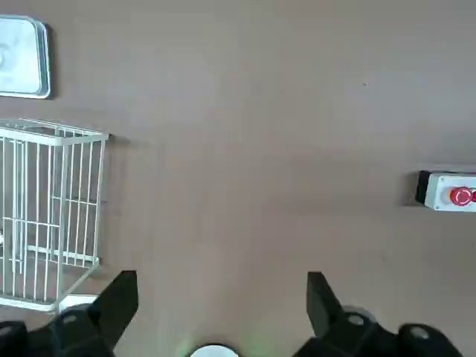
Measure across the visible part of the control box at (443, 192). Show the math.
True size ≈ 7.9 cm
Edges: (443, 210), (444, 171)
Size in pixels = √((444 - 443)² + (210 - 171)²) = 39 px
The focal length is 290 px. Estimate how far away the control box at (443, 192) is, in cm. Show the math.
Depth = focal length · true size / size in pixels = 290 · 7.9 / 39 = 58.7 cm
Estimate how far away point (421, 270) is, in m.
0.673
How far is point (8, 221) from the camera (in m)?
0.653
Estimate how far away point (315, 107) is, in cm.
59.9
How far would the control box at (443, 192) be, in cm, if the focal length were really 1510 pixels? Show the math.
Depth = focal length · true size / size in pixels = 1510 · 7.9 / 39 = 305.9 cm
